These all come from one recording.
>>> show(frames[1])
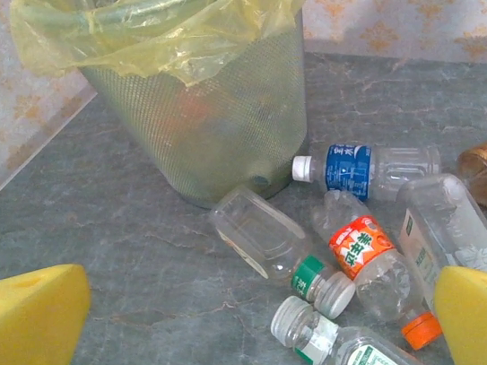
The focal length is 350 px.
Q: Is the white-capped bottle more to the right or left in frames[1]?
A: Right.
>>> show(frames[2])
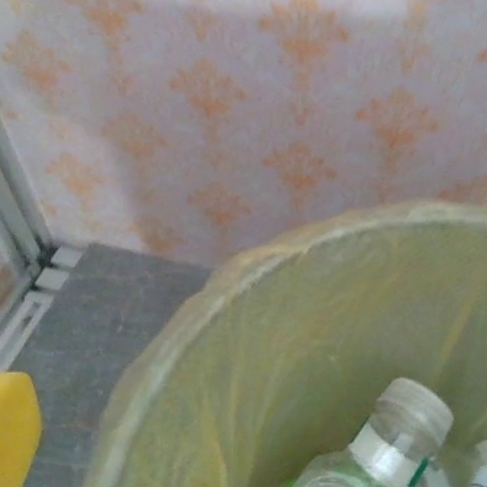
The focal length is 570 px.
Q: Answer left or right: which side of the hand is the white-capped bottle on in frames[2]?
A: Right.
